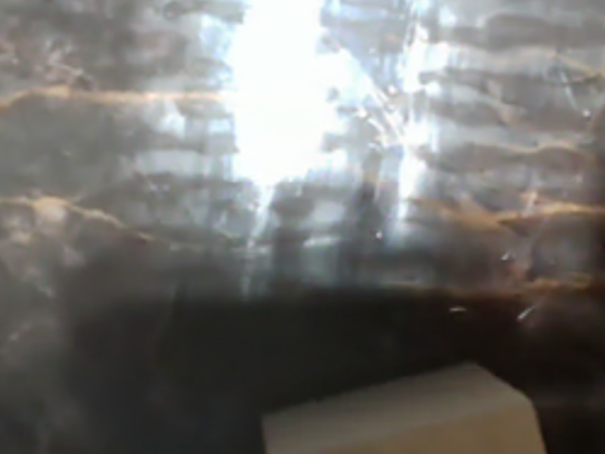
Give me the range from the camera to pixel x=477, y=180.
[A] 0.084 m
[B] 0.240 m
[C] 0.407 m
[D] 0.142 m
[B]
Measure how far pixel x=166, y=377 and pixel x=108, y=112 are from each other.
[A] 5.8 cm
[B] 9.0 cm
[A]
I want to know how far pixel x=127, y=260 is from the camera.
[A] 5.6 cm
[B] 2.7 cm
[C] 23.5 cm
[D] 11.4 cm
[C]
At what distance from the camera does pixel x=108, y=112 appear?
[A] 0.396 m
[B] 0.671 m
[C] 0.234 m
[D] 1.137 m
[C]
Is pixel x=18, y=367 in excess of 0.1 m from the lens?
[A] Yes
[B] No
[A]
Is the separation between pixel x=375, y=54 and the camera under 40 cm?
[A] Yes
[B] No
[A]
